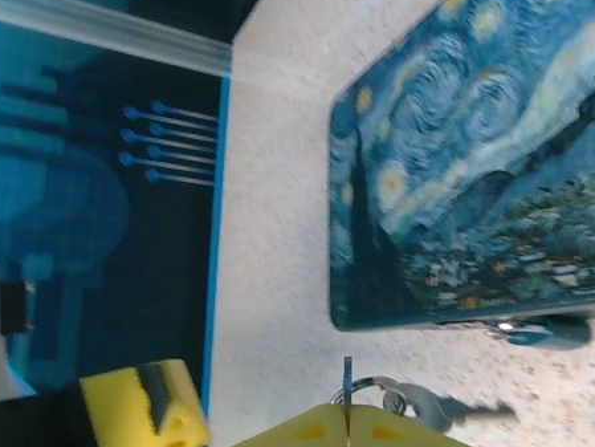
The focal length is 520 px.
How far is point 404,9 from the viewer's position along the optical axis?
37.6 cm

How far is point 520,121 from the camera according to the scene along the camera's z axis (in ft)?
0.531

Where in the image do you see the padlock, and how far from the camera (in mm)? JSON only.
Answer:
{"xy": [550, 332], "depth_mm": 197}

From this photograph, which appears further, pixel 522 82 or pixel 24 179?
pixel 24 179

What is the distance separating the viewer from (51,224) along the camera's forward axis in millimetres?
743

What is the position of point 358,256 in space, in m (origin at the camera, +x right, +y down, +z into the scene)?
(0.029, 0.016, 0.245)

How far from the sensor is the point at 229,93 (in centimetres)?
80.4

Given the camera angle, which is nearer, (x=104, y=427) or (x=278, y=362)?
(x=104, y=427)

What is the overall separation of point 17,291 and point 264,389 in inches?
13.52

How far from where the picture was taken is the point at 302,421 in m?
0.083

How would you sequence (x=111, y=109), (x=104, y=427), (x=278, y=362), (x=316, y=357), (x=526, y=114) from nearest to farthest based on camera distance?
(x=526, y=114) → (x=104, y=427) → (x=316, y=357) → (x=278, y=362) → (x=111, y=109)

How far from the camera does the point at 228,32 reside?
84.3 centimetres

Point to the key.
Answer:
(453, 415)

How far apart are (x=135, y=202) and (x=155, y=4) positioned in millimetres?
290

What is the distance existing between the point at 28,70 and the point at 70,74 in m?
0.054

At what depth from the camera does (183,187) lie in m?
0.826

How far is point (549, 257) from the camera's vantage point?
14.5 centimetres

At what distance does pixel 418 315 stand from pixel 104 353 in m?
0.640

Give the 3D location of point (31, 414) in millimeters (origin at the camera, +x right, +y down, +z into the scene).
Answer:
(-102, 74, 205)
